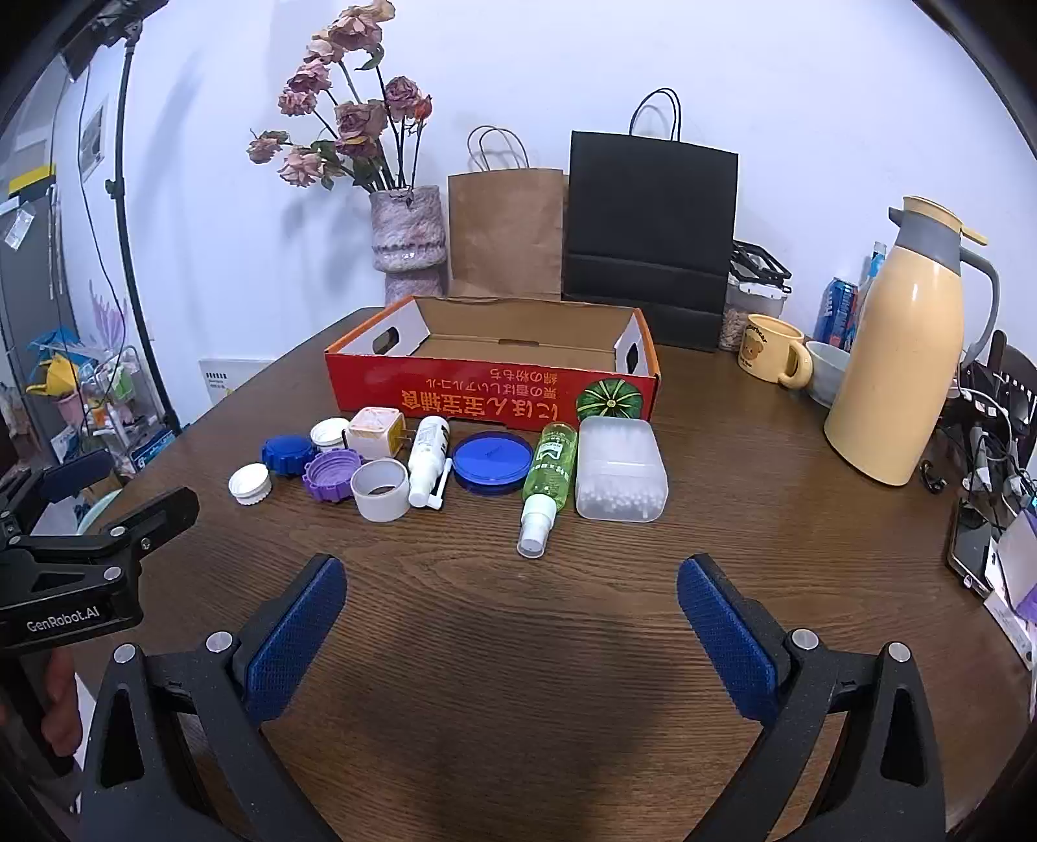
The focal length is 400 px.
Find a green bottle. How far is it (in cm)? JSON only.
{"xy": [549, 478], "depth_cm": 27.8}
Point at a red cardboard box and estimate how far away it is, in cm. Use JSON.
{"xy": [444, 340], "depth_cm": 57.1}
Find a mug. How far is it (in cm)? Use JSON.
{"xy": [772, 352], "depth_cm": 46.5}
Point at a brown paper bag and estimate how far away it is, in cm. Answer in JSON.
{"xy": [505, 214], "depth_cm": 57.8}
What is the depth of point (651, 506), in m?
0.267
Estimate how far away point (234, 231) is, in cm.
73.8
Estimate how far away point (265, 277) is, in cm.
80.0
